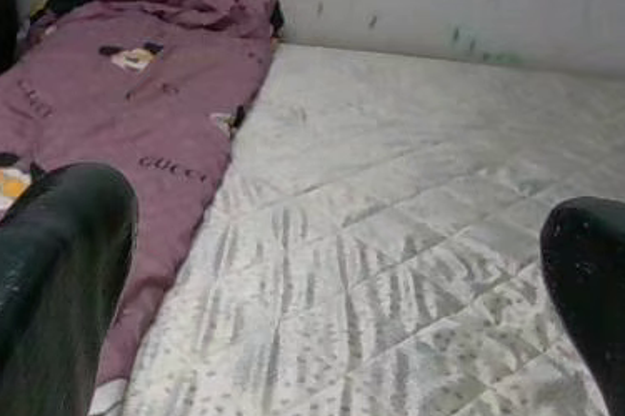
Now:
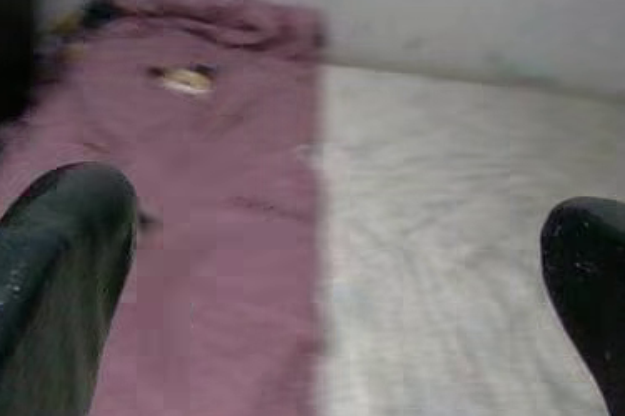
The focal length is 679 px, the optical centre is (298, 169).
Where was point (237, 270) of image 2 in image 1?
hidden
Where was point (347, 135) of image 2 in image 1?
[280, 106]
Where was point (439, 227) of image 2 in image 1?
[338, 187]
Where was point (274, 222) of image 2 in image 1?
[167, 179]
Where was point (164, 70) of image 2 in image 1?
[116, 49]
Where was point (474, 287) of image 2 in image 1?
[350, 240]
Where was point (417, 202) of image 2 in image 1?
[325, 165]
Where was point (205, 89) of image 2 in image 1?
[148, 64]
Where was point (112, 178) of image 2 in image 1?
on the gripper
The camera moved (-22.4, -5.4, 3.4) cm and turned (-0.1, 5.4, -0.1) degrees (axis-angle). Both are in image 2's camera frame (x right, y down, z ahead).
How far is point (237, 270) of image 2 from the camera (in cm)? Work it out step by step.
Match in image 1: hidden, so can't triangulate
Estimated depth ≈ 74.0 cm
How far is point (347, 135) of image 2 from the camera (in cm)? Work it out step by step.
Match in image 1: (280, 106)
Lens distortion: small
Corrected for the turn = (280, 106) rotated by (0.1, -5.4, 0.1) degrees = (216, 104)
Disparity in x = 216 − 347 = -131 px
Pixels from centre = 216 − 298 = -82 px
Depth = (focal length × move right − pixels from centre × move ahead) / disparity = (679 × (-22.4) − (-82) × 3.4) / (-131) = (-15209.6 − (-278.8)) / (-131) = -14930.8 / (-131) = 114.0 cm
